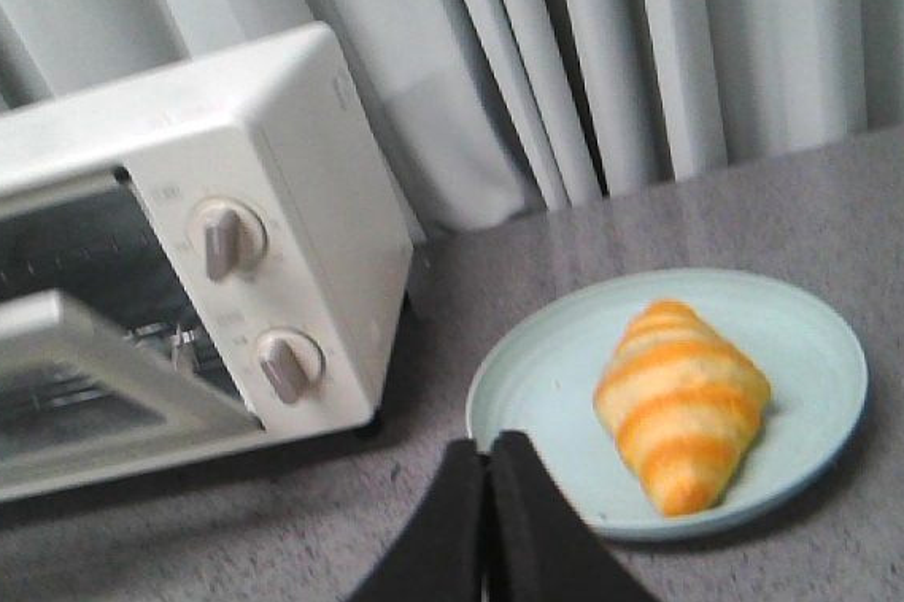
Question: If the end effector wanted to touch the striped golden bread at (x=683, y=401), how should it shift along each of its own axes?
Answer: 3.5 inches right, 4.1 inches down, 8.3 inches forward

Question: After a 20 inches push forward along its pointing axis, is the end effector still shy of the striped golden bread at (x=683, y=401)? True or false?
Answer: false

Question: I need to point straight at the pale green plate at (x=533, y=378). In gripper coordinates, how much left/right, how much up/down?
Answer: 1.1 inches right, 5.7 inches down

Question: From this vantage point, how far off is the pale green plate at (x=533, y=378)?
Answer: 18.2 inches

